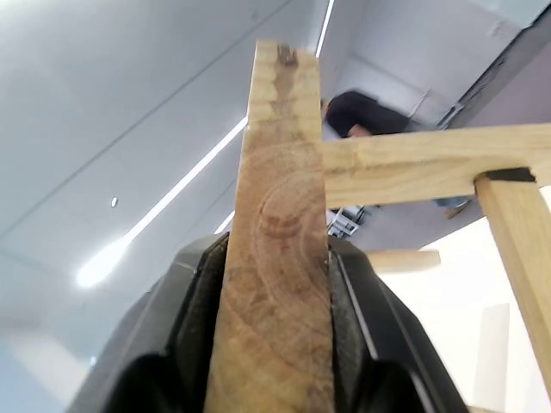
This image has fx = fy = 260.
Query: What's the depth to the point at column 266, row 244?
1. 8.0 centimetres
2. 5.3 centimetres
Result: 1
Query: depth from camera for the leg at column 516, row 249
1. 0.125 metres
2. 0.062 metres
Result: 1
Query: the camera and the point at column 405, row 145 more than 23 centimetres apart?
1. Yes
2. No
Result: 2
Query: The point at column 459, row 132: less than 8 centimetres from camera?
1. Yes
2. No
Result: 2
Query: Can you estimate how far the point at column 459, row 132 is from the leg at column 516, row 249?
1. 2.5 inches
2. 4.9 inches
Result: 1
